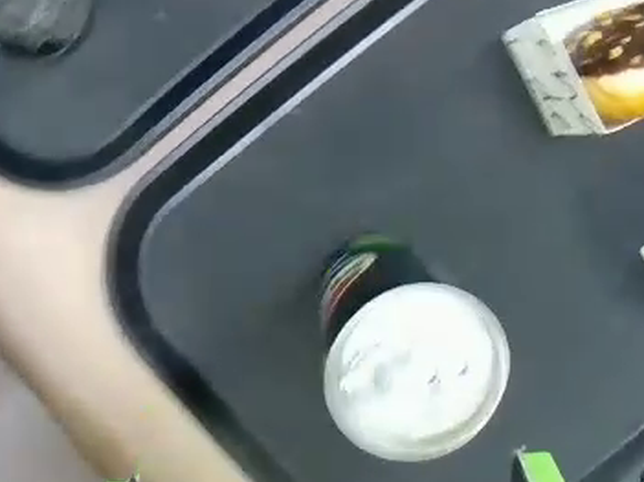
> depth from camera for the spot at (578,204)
Depth: 29.4cm.
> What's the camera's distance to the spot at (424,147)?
I'd say 28.9cm.
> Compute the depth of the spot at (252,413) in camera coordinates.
Depth: 30.6cm.
